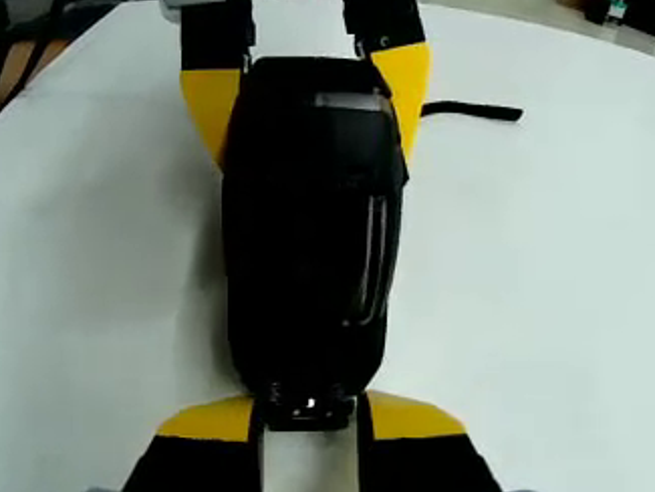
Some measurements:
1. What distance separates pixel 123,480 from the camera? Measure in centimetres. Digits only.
10.5
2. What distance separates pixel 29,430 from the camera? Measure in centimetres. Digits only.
10.8
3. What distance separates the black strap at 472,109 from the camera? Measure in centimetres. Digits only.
25.2
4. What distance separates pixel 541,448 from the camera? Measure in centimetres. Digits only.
12.0
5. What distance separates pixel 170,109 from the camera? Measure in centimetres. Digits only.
23.5
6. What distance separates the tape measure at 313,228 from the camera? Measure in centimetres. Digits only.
9.8
